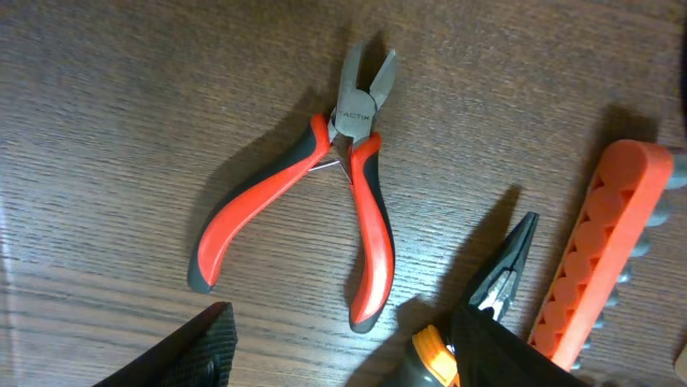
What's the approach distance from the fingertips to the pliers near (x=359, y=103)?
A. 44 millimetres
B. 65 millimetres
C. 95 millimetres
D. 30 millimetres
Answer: A
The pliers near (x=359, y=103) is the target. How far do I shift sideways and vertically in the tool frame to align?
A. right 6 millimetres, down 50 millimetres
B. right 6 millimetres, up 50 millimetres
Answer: B
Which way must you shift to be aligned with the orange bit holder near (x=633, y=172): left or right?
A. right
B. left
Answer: A
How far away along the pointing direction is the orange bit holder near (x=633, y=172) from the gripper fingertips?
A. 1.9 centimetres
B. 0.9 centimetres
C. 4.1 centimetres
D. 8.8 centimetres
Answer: C
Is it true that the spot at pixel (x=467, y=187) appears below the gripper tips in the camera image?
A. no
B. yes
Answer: A
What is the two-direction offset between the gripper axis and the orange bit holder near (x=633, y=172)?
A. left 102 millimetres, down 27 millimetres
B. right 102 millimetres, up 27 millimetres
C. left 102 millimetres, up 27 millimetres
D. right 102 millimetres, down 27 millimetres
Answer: B
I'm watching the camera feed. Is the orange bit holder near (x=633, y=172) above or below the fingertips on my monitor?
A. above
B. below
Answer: A
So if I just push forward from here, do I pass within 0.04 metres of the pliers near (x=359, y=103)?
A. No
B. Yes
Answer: A
